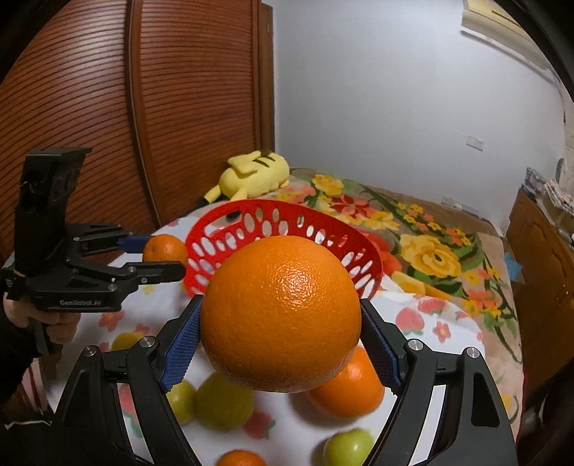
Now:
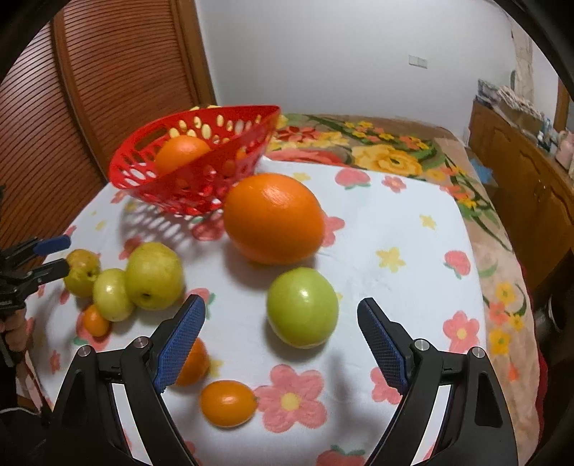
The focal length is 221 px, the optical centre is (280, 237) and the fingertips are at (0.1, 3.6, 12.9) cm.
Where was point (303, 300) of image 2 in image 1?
[356, 453]
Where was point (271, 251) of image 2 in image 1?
[332, 408]
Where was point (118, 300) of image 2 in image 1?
[184, 406]
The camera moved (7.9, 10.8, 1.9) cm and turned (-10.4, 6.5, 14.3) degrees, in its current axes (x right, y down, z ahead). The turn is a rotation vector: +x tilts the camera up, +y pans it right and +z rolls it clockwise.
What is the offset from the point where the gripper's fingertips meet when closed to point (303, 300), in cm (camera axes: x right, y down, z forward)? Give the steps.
In image 1: (356, 453)
Lens distortion: too large to triangulate
Depth by eye ≈ 12.9 cm
Right of the camera = (x − centre x) × depth ÷ focal length = (303 − 280) × 12.9 ÷ 221 = 1.3 cm
Down from the camera = (y − centre y) × depth ÷ focal length = (300 − 237) × 12.9 ÷ 221 = 3.7 cm
From the fingertips = (right, down, depth) − fingertips = (1.3, 3.7, 12.9) − (0.1, 3.6, 12.9) = (1.2, 0.1, 0.0) cm
Would the fingertips close on that exact spot? yes
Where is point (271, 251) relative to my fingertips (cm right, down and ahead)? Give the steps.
In image 1: (332, 408)
Lens distortion: too large to triangulate
Depth by eye ≈ 16.7 cm
Right of the camera = (x − centre x) × depth ÷ focal length = (271 − 280) × 16.7 ÷ 221 = -0.7 cm
Down from the camera = (y − centre y) × depth ÷ focal length = (251 − 237) × 16.7 ÷ 221 = 1.1 cm
From the fingertips = (right, down, depth) − fingertips = (-0.7, 1.1, 16.7) − (0.1, 3.6, 12.9) = (-0.8, -2.5, 3.8) cm
Would the fingertips close on that exact spot? no
